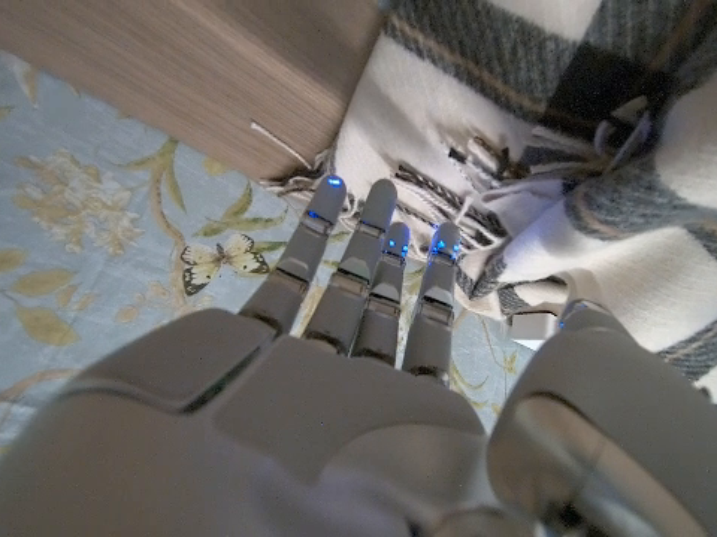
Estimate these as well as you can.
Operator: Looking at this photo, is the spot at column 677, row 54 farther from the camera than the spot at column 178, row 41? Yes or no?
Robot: no
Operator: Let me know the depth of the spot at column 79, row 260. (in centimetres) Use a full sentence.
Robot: The camera is separated from the spot at column 79, row 260 by 32.7 cm.
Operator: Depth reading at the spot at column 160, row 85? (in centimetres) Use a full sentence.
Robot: The camera is separated from the spot at column 160, row 85 by 29.7 cm.
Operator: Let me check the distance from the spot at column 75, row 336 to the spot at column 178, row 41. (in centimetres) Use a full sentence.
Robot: The distance separating the spot at column 75, row 336 and the spot at column 178, row 41 is roughly 23.9 cm.
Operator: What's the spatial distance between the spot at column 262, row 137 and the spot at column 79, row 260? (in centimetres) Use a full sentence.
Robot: As the crow flies, the spot at column 262, row 137 to the spot at column 79, row 260 is 18.7 cm.
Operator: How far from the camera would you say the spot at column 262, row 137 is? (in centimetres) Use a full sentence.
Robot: Looking through the camera, the spot at column 262, row 137 is about 31.8 cm away.
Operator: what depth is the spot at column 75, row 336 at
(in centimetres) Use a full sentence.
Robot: In camera coordinates, the spot at column 75, row 336 has a depth of 31.6 cm.
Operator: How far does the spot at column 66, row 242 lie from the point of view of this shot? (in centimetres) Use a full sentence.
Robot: Relative to the camera, the spot at column 66, row 242 sits at a depth of 32.6 cm.
